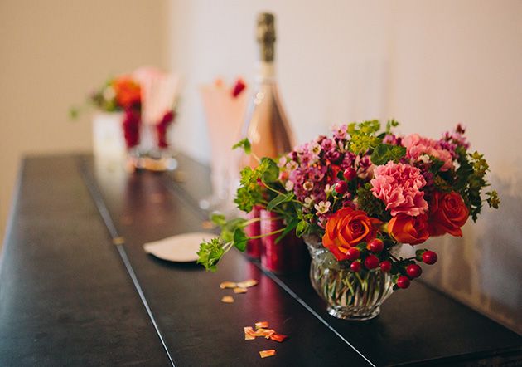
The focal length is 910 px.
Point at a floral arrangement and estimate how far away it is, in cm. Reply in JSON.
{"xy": [364, 197], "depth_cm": 80.9}
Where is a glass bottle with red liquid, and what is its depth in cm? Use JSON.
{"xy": [267, 145], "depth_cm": 115.2}
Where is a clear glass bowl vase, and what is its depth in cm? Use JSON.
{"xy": [347, 284], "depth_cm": 87.2}
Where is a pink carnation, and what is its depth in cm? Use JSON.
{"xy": [400, 188], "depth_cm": 78.7}
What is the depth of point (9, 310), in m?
0.896
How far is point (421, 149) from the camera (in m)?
0.824
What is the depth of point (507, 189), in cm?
90.9
